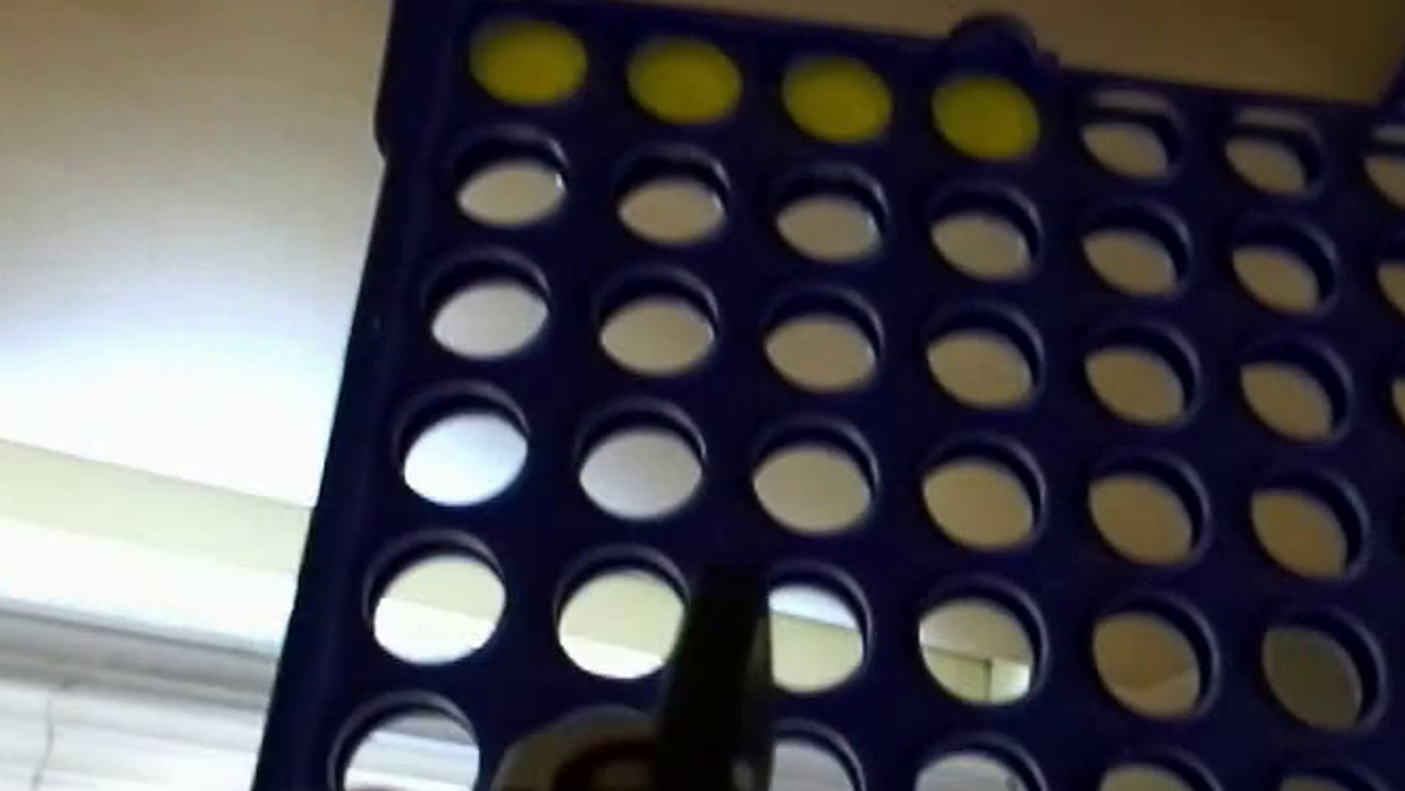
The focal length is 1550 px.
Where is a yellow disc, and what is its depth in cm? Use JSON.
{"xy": [683, 75], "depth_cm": 35.8}
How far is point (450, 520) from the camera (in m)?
0.30
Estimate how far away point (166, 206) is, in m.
0.52
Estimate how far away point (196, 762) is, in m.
0.71
